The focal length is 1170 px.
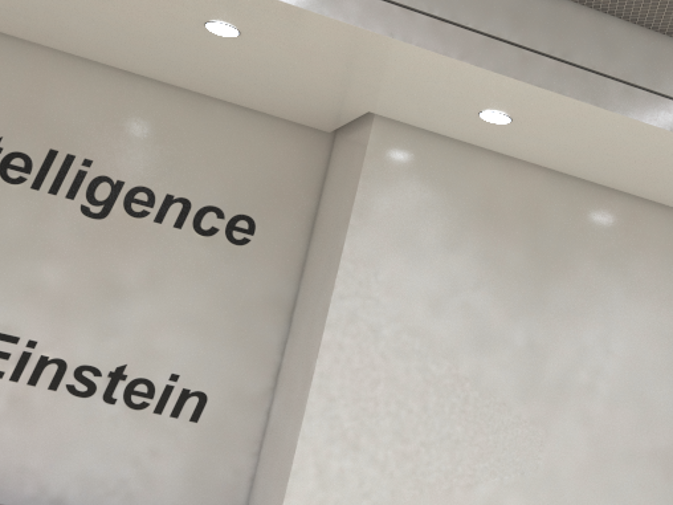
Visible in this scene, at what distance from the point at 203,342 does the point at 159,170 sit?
1.21 metres

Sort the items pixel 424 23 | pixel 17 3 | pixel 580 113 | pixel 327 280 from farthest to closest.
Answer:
pixel 327 280
pixel 17 3
pixel 580 113
pixel 424 23

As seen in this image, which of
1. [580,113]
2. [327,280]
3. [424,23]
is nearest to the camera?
[424,23]

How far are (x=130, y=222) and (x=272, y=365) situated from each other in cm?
139

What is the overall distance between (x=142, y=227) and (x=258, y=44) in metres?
1.87

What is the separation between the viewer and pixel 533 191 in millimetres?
7913

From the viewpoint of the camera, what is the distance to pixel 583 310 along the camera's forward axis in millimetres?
7973

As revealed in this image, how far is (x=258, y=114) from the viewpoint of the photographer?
8255 millimetres

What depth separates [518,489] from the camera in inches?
305

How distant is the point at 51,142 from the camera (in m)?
7.82

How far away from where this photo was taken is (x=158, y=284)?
798 centimetres

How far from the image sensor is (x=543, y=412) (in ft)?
25.7

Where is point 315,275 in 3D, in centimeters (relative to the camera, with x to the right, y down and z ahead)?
(-14, 15, 794)

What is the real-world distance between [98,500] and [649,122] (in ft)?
14.0

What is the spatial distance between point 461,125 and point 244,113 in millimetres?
1680

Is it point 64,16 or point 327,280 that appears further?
point 327,280

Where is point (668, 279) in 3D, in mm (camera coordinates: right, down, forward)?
(2297, 187, 8182)

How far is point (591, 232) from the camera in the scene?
8026mm

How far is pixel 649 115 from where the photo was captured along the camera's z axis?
6436 millimetres

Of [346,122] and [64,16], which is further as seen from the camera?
[346,122]

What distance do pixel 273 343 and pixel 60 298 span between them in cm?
149

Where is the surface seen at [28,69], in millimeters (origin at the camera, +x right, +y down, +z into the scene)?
(-2033, -1203, 7806)

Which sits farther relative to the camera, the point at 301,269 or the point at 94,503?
the point at 301,269
